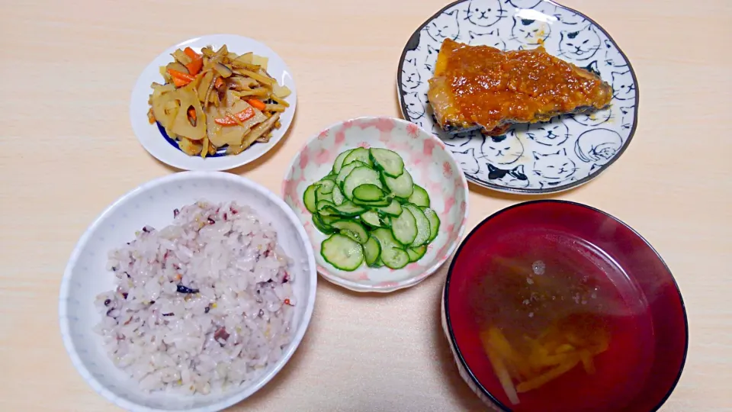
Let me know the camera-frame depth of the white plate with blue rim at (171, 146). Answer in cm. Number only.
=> 33.4
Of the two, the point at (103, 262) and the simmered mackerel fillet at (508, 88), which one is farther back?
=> simmered mackerel fillet at (508, 88)
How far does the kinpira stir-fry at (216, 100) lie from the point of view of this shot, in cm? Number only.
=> 34.4
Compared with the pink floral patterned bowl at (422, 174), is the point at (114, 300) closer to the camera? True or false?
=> True.
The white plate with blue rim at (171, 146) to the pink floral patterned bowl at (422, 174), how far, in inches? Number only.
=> 6.0
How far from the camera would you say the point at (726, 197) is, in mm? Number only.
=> 339
